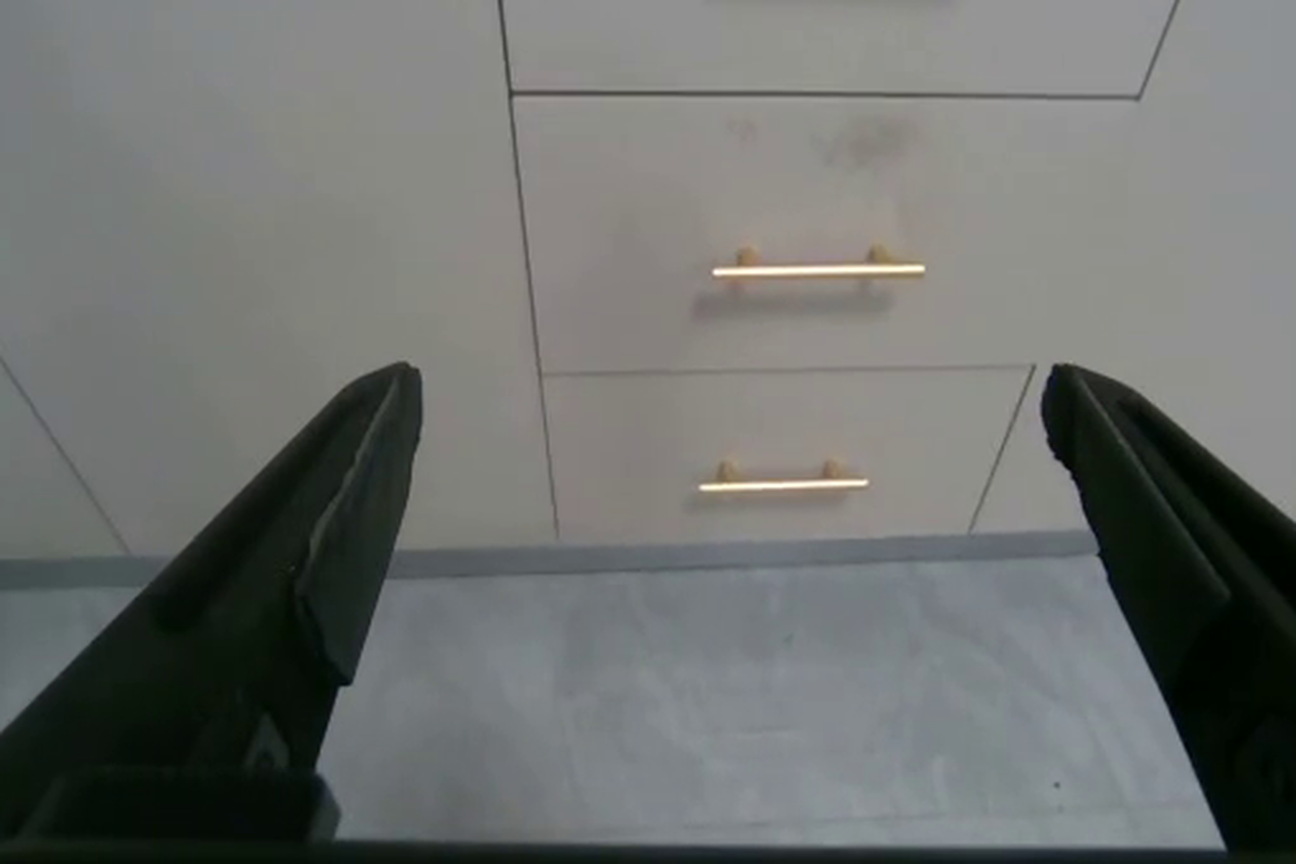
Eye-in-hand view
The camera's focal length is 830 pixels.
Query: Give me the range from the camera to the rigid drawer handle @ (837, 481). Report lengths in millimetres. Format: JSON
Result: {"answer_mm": 697}
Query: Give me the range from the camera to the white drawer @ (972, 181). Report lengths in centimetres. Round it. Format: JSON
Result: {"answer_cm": 53}
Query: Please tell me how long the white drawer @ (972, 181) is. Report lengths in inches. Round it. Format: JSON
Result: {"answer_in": 16}
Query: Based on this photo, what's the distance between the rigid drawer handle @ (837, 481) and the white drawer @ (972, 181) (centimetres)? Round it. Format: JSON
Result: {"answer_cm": 27}
